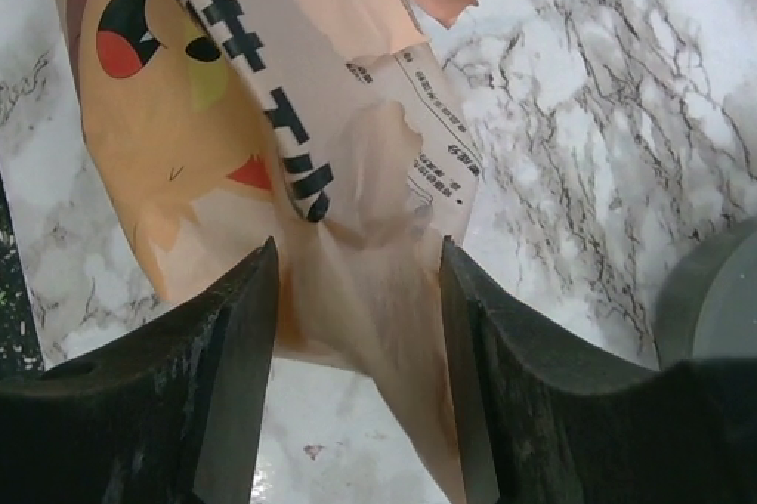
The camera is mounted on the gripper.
> The orange-tan printed plastic bag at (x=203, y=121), left or right of the fingertips, and how much?
[A] 4.4cm to the right
[B] 4.4cm to the left
B
> Along the approach vector, what's the offset from the TCP to the orange-tan printed plastic bag?
[A] 1.9cm
[B] 8.0cm
[C] 3.9cm
C
